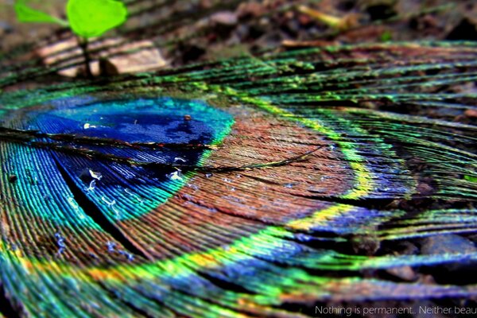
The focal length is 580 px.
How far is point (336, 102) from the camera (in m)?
0.079
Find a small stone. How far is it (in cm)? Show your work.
Position in the image: (107, 56)
Edges: (36, 53), (168, 63)
Size in the image = √((168 - 36)² + (63 - 53)²) = 132 px
Real size ≈ 2.3 cm
Distance = focal length · real size / size in the image = 580 · 2.3 / 132 = 10.1 cm
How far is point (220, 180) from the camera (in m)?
0.064
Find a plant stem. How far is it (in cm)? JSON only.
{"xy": [86, 56], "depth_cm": 9.2}
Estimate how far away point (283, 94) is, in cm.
8.0
